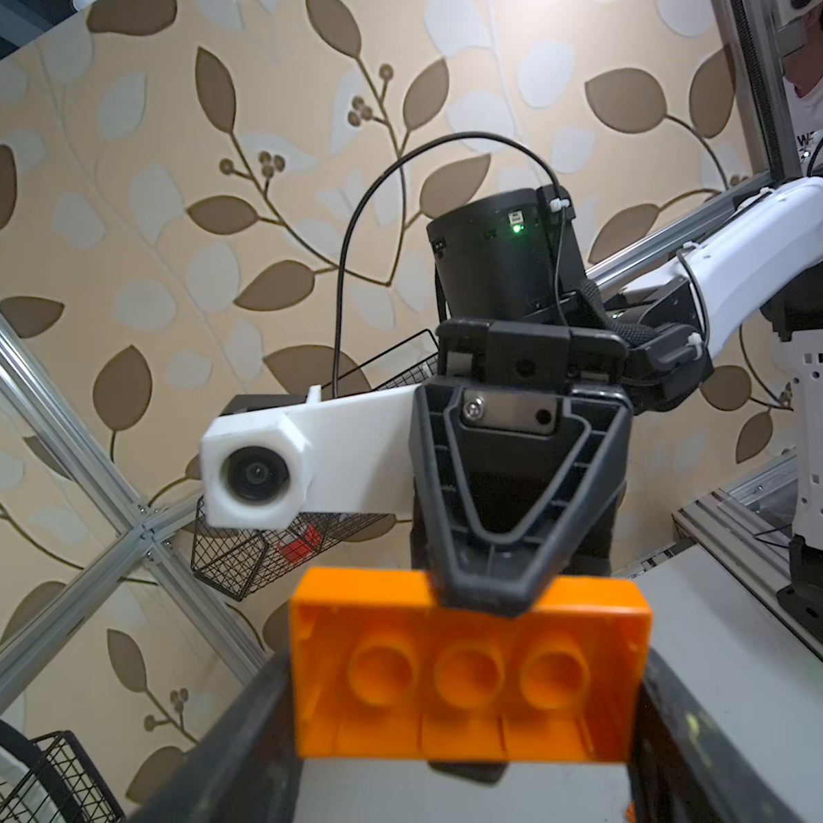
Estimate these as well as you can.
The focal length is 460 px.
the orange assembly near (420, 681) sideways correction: 0.3 inches left
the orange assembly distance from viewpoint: 3.3 inches
